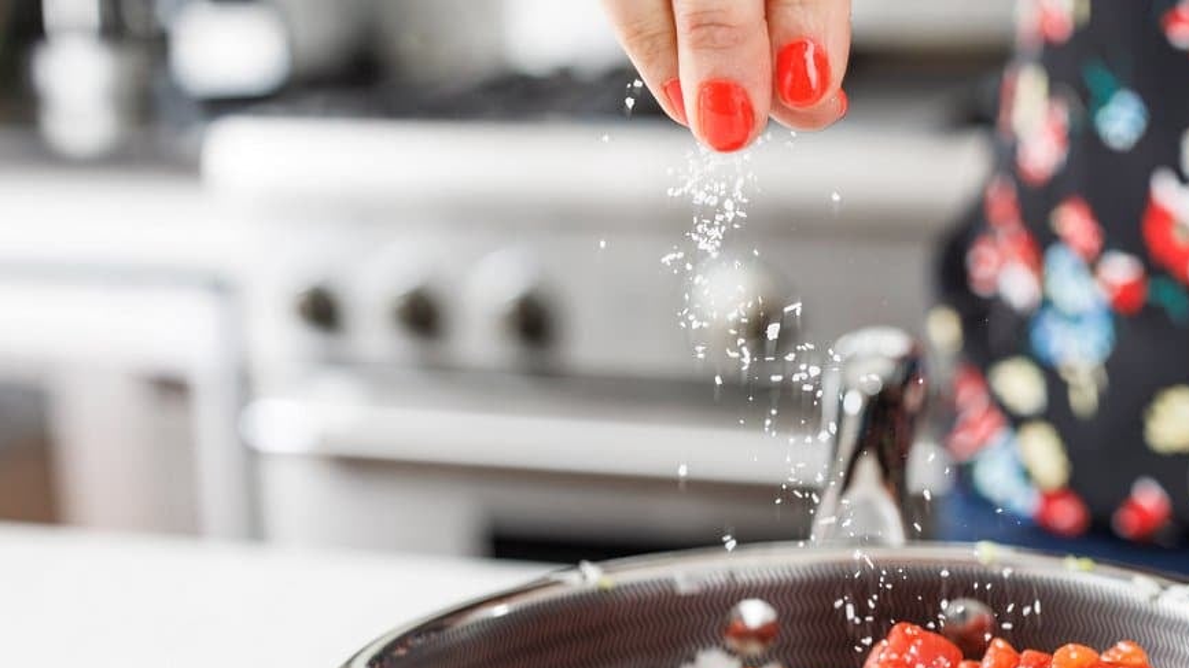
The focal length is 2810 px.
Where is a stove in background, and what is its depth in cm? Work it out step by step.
Location: (559, 298)
Opposite edges: (249, 371), (974, 192)
Apparent size = √((974 - 249)² + (371 - 192)²) = 747 px
Real size ≈ 60.3 cm
Distance from the camera = focal length · real size / apparent size = 2810 · 60.3 / 747 = 226.8 cm
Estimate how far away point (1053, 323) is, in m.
1.772
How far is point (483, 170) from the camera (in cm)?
224.1
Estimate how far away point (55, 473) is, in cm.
246.0
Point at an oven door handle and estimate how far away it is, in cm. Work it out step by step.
Location: (522, 440)
Opposite edges: (240, 427), (824, 456)
Apparent size = √((824 - 240)² + (456 - 427)²) = 585 px
Real size ≈ 46.8 cm
Distance from the camera = focal length · real size / apparent size = 2810 · 46.8 / 585 = 224.8 cm
